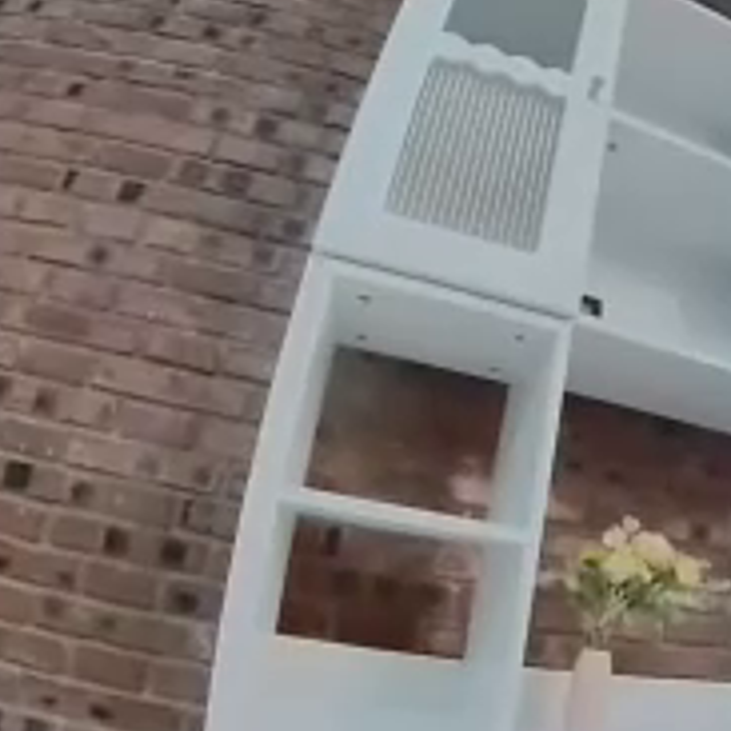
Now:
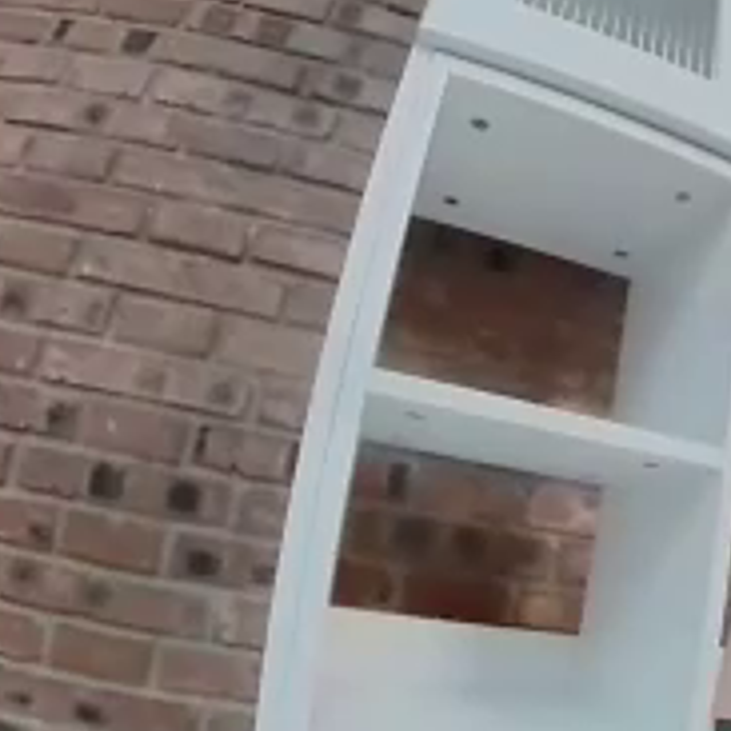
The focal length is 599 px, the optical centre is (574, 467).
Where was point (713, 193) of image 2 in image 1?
[540, 336]
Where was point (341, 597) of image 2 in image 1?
[285, 627]
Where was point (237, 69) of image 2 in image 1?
[208, 217]
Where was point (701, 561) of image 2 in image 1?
[514, 615]
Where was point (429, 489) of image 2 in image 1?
[354, 548]
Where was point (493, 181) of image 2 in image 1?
[386, 328]
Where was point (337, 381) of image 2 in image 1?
[260, 493]
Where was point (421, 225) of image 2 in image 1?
[344, 353]
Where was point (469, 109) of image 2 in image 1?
[354, 291]
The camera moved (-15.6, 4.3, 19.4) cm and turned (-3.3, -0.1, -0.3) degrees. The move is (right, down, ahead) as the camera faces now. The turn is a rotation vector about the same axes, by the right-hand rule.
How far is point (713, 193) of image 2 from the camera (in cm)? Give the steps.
Same point in image 1: (540, 336)
Lens distortion: too large to triangulate
Depth by eye ≈ 47.7 cm
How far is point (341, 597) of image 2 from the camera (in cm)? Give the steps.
Same point in image 1: (285, 627)
Lens distortion: too large to triangulate
Depth by eye ≈ 60.2 cm
